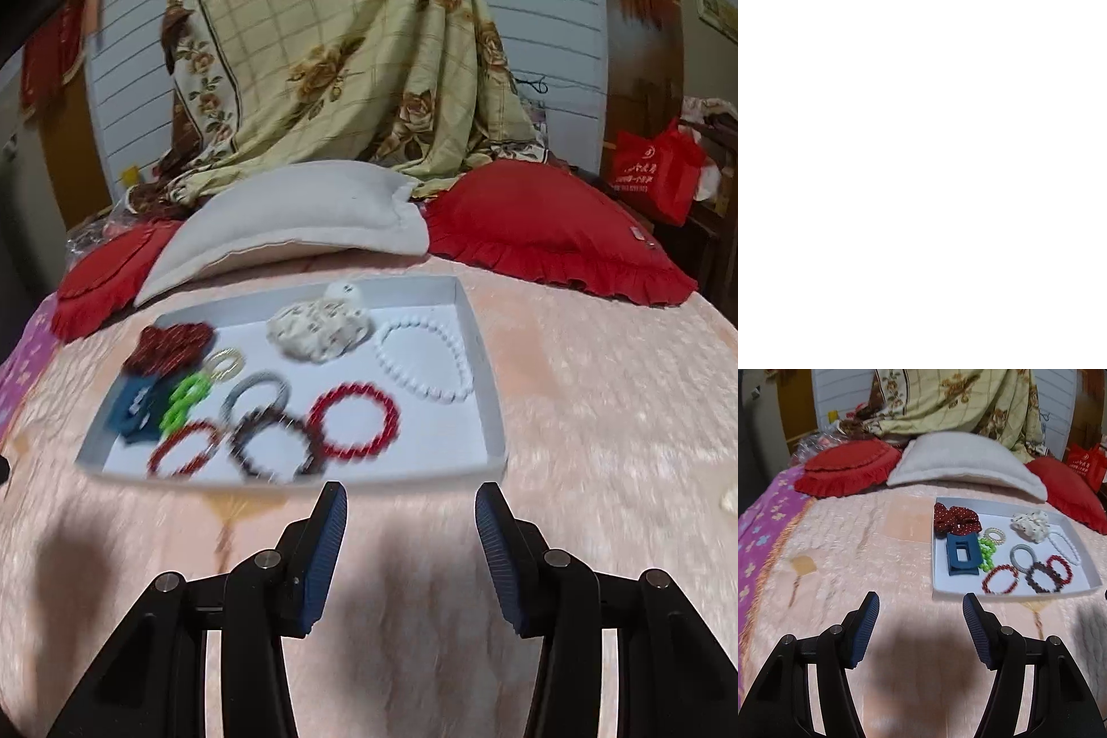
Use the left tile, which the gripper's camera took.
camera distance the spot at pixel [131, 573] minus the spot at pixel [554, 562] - 113 millimetres
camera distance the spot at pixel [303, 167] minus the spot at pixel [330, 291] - 170 millimetres
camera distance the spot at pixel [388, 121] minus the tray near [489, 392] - 530 millimetres
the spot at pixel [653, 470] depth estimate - 177 millimetres
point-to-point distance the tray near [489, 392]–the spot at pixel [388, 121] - 852 millimetres
